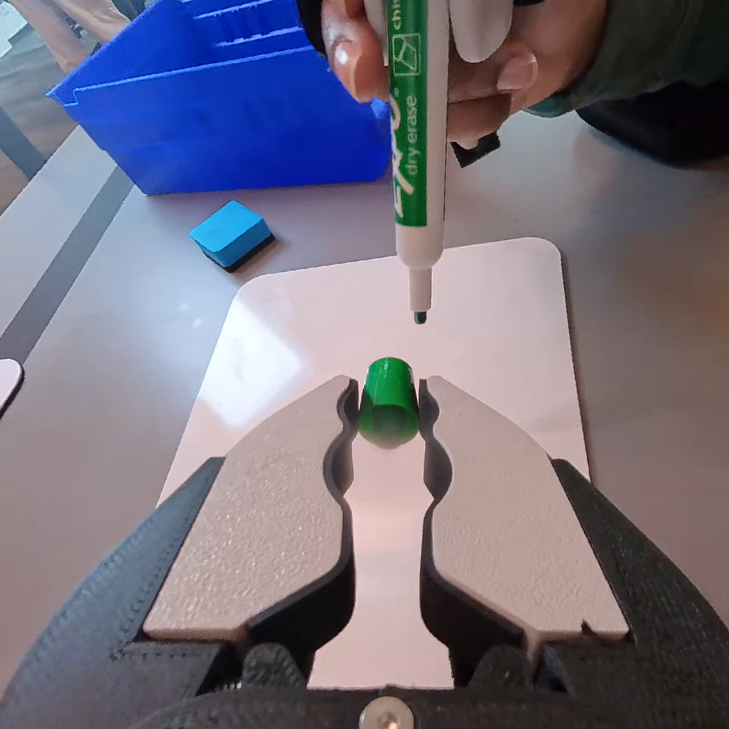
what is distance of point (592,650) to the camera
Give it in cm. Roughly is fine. That's 6 centimetres.
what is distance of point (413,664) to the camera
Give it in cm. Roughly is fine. That's 17 centimetres.
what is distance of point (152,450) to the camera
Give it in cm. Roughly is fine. That's 29 centimetres.
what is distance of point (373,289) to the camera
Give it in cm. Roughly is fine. That's 32 centimetres.
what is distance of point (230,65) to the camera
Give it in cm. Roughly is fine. That's 35 centimetres.
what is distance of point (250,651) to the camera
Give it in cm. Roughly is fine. That's 6 centimetres.
